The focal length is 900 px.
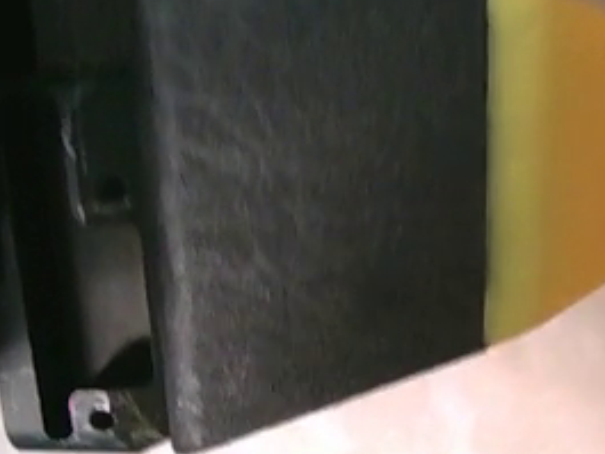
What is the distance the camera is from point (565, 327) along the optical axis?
0.424 feet

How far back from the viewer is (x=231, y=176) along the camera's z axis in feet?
0.229

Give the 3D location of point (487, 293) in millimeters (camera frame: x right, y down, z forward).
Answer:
(16, 6, 75)

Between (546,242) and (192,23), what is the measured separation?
0.033m

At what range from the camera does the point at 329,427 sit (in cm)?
17.6

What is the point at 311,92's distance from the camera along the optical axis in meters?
0.068

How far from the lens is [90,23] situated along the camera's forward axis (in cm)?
7.5

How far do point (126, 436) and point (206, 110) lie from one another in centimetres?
3.7

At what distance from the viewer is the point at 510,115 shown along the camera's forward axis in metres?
0.070

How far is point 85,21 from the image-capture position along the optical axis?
7.5 cm

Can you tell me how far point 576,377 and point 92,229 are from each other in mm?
78

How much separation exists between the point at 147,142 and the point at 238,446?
0.144 m

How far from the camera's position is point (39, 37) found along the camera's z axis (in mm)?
76

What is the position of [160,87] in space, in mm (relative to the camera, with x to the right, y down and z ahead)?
(-10, -10, 68)

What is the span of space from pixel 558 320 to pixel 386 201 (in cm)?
6.9

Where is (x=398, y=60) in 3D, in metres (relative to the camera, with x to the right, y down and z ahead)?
(0.007, -0.012, 0.068)

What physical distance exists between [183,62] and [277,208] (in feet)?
0.042

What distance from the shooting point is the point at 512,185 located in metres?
0.072
